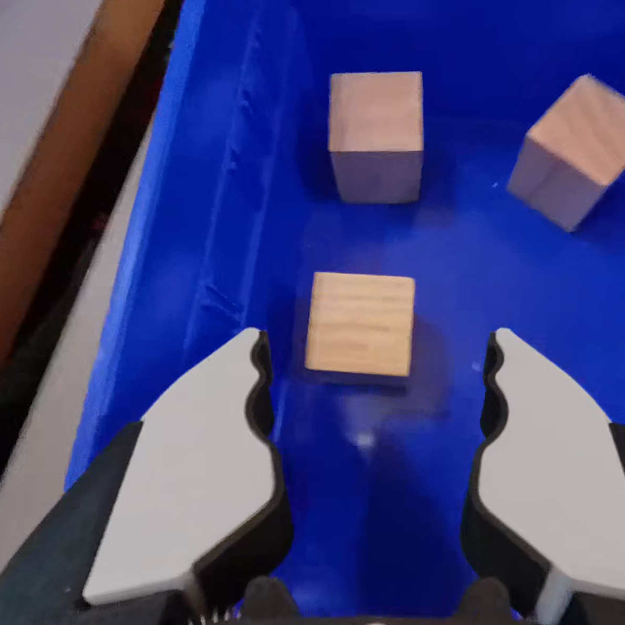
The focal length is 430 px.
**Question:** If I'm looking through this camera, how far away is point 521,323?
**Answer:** 19 centimetres.

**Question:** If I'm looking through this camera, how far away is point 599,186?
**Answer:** 16 centimetres.

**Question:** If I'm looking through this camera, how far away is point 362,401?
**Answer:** 19 centimetres.

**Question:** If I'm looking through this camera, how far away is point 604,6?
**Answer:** 16 centimetres.

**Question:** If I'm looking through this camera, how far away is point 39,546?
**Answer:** 7 centimetres.

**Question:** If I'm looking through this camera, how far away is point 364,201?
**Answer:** 22 centimetres.

